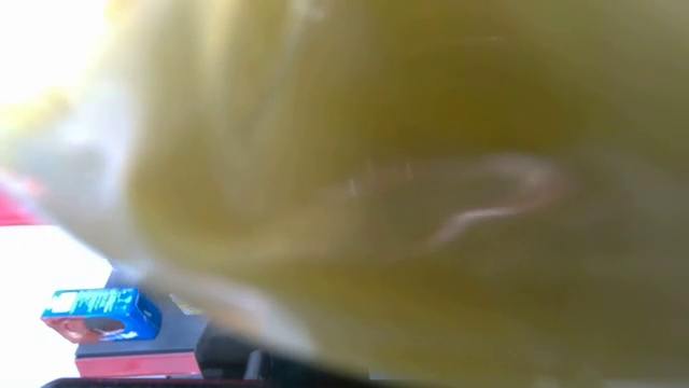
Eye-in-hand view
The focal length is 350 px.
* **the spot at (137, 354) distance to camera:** 0.56 meters
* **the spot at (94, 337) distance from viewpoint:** 0.57 meters
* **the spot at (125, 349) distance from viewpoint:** 0.56 meters
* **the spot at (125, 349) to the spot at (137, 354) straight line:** 0.02 meters
